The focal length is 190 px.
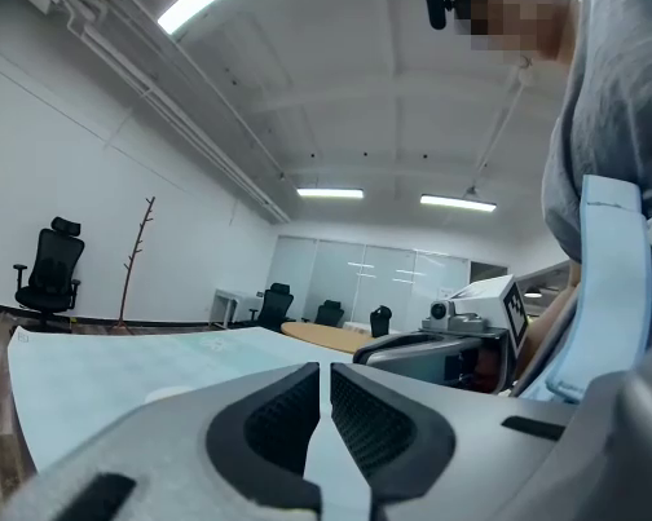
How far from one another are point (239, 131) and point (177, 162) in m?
1.133

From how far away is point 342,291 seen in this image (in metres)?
3.955

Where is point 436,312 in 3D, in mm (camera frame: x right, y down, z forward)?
(122, 56, 195)

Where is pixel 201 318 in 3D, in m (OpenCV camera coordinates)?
(-2.294, 1.056, 3.153)

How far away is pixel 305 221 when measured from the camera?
4.637 metres

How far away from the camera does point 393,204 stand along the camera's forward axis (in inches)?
164.21

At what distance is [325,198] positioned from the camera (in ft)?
15.165

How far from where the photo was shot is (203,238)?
3.070 m

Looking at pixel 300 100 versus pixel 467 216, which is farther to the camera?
pixel 467 216

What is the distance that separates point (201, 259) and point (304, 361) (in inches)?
123.59

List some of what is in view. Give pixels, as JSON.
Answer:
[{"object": "plate", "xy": [170, 392]}]

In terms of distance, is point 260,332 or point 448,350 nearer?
point 448,350

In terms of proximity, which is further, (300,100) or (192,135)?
(300,100)

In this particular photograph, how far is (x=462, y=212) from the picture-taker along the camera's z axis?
3.699 meters

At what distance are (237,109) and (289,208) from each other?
8.275ft

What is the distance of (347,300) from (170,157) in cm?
393.6

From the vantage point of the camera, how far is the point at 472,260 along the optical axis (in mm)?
3414

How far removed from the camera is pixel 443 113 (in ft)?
7.136
